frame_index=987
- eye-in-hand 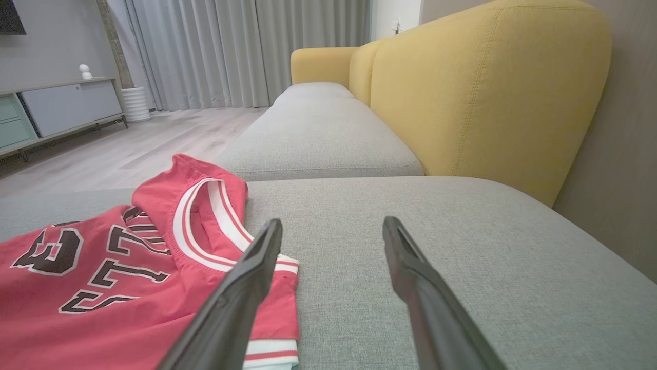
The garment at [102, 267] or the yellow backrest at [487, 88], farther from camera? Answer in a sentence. For the garment at [102, 267] versus the yellow backrest at [487, 88], the deeper object is the yellow backrest.
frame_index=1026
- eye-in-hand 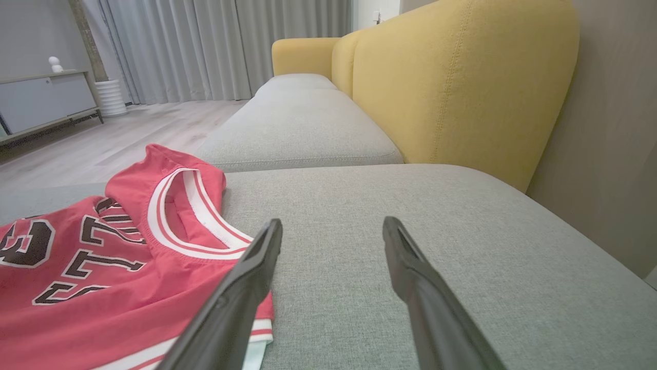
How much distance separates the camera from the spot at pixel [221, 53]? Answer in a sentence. The spot at pixel [221, 53] is at a depth of 3088 mm.
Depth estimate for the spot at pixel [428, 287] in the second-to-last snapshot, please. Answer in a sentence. From the look of it, the spot at pixel [428, 287] in the second-to-last snapshot is 75 mm from the camera.
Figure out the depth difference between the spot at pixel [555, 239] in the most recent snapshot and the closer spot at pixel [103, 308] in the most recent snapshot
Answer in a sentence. The depth of the spot at pixel [555, 239] in the most recent snapshot exceeds that of the spot at pixel [103, 308] in the most recent snapshot by 92 mm.
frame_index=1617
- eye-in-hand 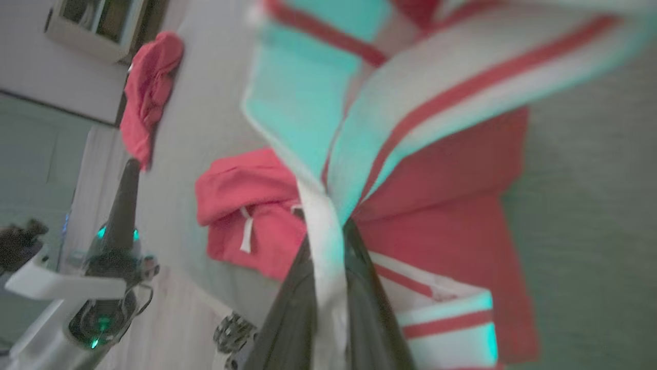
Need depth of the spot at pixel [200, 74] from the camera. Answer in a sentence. The distance between the camera and the spot at pixel [200, 74] comes out to 390 mm.
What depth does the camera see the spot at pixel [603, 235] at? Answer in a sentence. In this image, the depth of the spot at pixel [603, 235] is roughly 117 mm.
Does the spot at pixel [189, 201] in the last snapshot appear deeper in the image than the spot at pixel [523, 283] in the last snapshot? Yes
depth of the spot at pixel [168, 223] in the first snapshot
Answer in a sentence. The spot at pixel [168, 223] in the first snapshot sits 260 mm from the camera.
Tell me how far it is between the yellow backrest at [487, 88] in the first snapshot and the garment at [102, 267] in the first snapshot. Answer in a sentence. Taking depth into account, the yellow backrest at [487, 88] in the first snapshot and the garment at [102, 267] in the first snapshot are 653 mm apart.
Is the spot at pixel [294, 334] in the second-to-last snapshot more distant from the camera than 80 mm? Yes
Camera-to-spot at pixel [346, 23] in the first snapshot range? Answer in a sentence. The range from the camera to the spot at pixel [346, 23] in the first snapshot is 3065 mm.
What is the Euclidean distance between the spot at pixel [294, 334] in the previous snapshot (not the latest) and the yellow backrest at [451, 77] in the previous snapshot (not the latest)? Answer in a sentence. The 3D distance between the spot at pixel [294, 334] in the previous snapshot (not the latest) and the yellow backrest at [451, 77] in the previous snapshot (not the latest) comes to 561 mm.
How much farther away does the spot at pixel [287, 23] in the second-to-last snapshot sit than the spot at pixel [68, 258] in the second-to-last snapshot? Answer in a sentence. The camera's distance to the spot at pixel [287, 23] in the second-to-last snapshot is greater than its distance to the spot at pixel [68, 258] in the second-to-last snapshot by 2801 mm.
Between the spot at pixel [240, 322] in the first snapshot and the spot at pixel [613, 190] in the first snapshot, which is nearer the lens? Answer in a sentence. Comparing the spot at pixel [613, 190] in the first snapshot and the spot at pixel [240, 322] in the first snapshot, the smaller distance from the camera belongs to the spot at pixel [240, 322] in the first snapshot.
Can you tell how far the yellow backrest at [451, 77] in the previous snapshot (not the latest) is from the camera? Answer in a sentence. The distance from the camera to the yellow backrest at [451, 77] in the previous snapshot (not the latest) is 517 mm.
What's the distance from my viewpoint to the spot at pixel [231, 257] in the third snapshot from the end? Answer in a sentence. Measured from the camera, the spot at pixel [231, 257] in the third snapshot from the end is 243 mm away.
